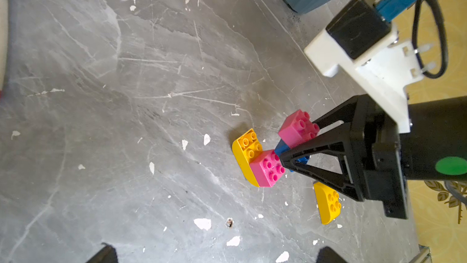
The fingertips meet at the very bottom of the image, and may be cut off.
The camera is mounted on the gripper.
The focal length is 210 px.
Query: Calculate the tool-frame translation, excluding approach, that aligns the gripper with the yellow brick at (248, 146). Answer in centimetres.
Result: 4.3 cm right and 3.3 cm down.
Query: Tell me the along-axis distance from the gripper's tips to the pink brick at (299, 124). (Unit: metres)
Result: 0.134 m.
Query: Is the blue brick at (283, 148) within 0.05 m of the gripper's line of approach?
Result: No.
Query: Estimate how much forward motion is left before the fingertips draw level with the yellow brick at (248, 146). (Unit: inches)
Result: 6.5 in.
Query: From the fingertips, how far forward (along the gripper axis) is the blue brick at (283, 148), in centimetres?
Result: 14.1 cm.
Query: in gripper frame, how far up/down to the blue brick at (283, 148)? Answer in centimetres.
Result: 2.3 cm down.
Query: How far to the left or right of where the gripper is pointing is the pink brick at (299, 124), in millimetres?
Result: 88 mm right.
